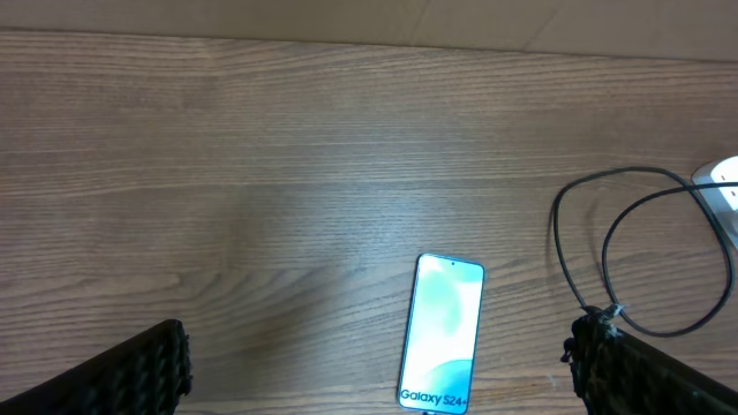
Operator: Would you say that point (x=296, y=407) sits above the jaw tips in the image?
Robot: No.
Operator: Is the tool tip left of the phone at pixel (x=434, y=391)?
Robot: Yes
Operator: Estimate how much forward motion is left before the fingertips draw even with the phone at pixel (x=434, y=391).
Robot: Roughly 19.0 centimeters.
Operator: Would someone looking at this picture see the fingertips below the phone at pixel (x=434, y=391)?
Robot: No.
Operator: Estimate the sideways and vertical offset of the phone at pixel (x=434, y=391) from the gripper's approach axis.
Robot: 6.6 centimeters to the right, 26.5 centimeters down.
